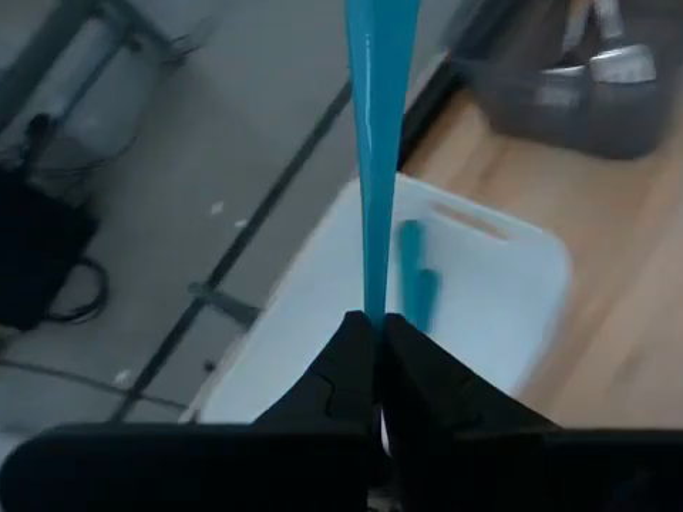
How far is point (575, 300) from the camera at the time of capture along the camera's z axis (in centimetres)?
27.2

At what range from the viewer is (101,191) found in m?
2.261

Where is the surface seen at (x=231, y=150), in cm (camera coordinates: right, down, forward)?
(-45.6, -43.7, 190.5)

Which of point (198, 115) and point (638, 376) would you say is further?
point (198, 115)

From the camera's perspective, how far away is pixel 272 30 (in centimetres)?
212.9

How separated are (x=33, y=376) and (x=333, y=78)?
176.1 centimetres

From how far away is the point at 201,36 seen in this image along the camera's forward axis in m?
2.424

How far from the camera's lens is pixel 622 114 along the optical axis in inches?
9.93

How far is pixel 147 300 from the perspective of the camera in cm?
177.8

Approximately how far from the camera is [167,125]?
2.224 m

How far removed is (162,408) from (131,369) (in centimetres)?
24.4

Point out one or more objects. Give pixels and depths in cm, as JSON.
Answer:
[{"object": "blue-handled utensil", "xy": [376, 135], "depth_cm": 10.2}]

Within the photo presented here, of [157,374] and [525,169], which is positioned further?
[157,374]

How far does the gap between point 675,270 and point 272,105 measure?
1823 mm

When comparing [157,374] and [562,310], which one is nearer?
[562,310]

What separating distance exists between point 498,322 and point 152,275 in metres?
1.750

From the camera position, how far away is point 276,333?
279 millimetres

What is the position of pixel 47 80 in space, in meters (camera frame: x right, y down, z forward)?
(-1.399, -0.836, 2.174)
